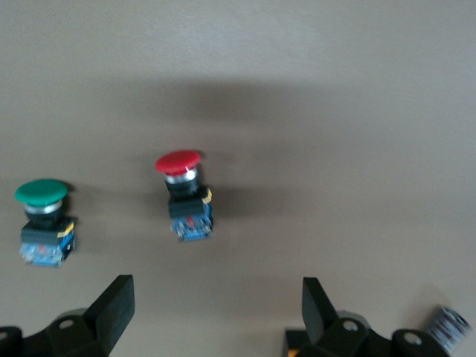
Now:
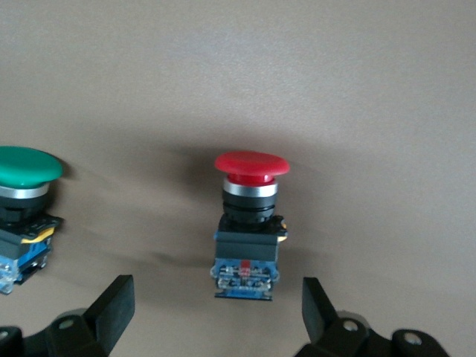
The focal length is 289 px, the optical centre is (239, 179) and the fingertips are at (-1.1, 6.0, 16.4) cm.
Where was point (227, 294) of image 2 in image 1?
[185, 240]
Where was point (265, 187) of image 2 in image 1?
[188, 174]
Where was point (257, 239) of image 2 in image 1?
[192, 204]
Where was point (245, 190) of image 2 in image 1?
[176, 179]
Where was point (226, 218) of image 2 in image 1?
[172, 196]
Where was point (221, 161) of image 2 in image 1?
[158, 165]
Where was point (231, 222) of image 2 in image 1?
[175, 198]
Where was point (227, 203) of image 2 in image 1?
[169, 188]
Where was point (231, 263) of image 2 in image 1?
[181, 221]
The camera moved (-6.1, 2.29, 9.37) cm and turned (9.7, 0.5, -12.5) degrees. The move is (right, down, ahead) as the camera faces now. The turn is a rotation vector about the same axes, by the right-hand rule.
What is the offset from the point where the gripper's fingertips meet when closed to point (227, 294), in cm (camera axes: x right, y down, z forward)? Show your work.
Same point in image 1: (185, 240)
Lens distortion: small
With the camera's turn undone = (185, 240) rotated by (-9.7, -0.5, 12.5) degrees = (162, 279)
Shift in x = 162 - 227 = -65 px
Pixels from centre = 162 - 239 = -77 px
Depth = (focal length * move right - pixels from centre * move ahead) / shift = (289 * (-6.1) - (-77) * 9.37) / (-65) = (-1762.9 - (-721.49)) / (-65) = -1041.41 / (-65) = 16.0 cm
Right of the camera = (x - centre x) * depth / focal length = (227 - 239) * 16.0 / 289 = -0.7 cm
Down from the camera = (y - centre y) * depth / focal length = (294 - 179) * 16.0 / 289 = 6.4 cm
Offset = (right, down, depth) - fingertips = (-0.7, 6.4, 16.0) - (-1.1, 6.0, 16.4) = (0.4, 0.4, -0.4) cm
Between the fingers? yes
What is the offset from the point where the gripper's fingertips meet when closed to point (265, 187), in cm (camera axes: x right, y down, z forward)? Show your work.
Same point in image 1: (188, 174)
Lens distortion: small
With the camera's turn undone = (188, 174) rotated by (-9.7, -0.5, 12.5) degrees = (182, 212)
Shift in x = 182 - 265 = -83 px
Pixels from centre = 182 - 239 = -57 px
Depth = (focal length * move right - pixels from centre * move ahead) / shift = (289 * (-6.1) - (-57) * 9.37) / (-83) = (-1762.9 - (-534.09)) / (-83) = -1228.81 / (-83) = 14.8 cm
Right of the camera = (x - centre x) * depth / focal length = (265 - 239) * 14.8 / 289 = 1.3 cm
Down from the camera = (y - centre y) * depth / focal length = (187 - 179) * 14.8 / 289 = 0.4 cm
Offset = (right, down, depth) - fingertips = (1.3, 0.4, 14.8) - (-1.1, 6.0, 16.4) = (2.4, -5.6, -1.6) cm
Between the fingers? no
